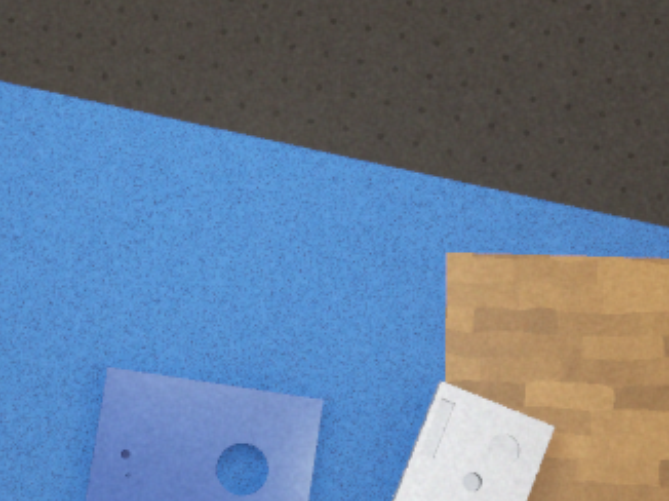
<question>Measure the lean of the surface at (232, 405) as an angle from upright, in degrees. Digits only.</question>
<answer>90</answer>
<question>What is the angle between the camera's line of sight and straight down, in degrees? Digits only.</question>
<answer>11</answer>
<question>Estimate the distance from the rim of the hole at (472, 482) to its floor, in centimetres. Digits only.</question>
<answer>1.9</answer>
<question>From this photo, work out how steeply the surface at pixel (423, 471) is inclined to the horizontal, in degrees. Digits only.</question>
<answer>0</answer>
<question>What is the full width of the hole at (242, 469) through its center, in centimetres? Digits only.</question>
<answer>4.2</answer>
